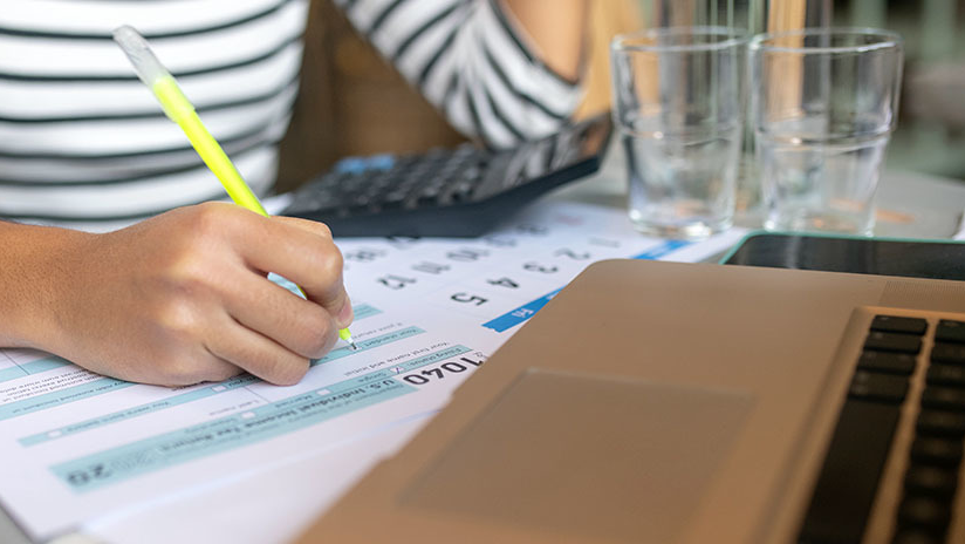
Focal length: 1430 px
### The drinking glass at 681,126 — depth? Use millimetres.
665 millimetres

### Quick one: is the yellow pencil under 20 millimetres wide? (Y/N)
Y

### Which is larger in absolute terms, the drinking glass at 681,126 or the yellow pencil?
the yellow pencil

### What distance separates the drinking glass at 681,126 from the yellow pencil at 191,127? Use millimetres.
247 millimetres

